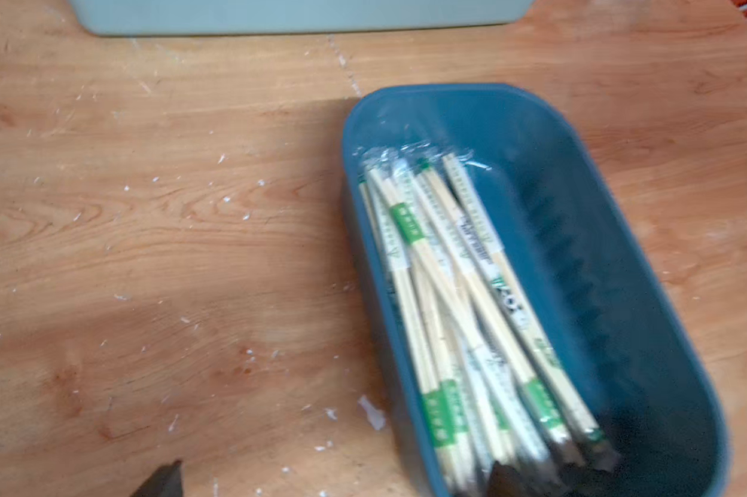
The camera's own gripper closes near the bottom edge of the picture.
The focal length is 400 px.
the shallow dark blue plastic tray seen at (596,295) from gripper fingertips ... 24 centimetres.
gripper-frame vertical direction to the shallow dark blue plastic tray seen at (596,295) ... Down.
